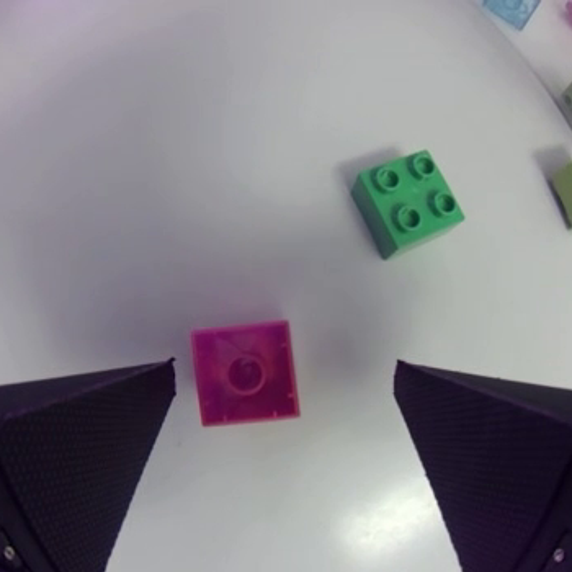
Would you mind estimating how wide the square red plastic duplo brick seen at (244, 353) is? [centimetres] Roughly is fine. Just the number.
3
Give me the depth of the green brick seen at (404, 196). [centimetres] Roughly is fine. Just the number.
13
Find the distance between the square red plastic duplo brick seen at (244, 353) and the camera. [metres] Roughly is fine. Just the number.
0.12
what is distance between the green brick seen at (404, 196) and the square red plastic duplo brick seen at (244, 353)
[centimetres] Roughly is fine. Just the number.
8
